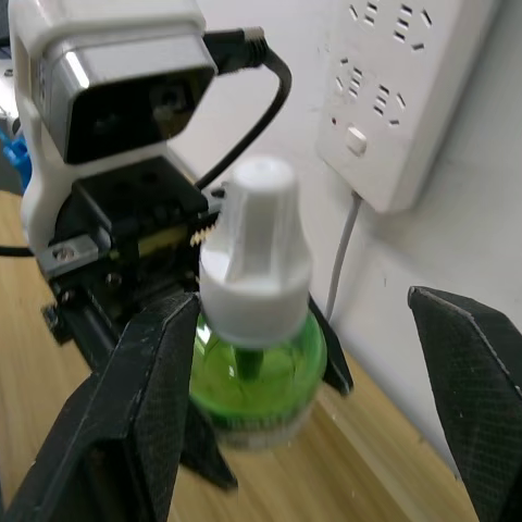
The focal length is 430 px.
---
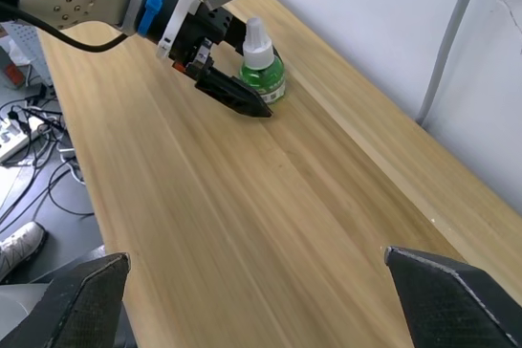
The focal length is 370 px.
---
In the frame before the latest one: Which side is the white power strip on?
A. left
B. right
B
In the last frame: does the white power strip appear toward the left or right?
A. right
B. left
B
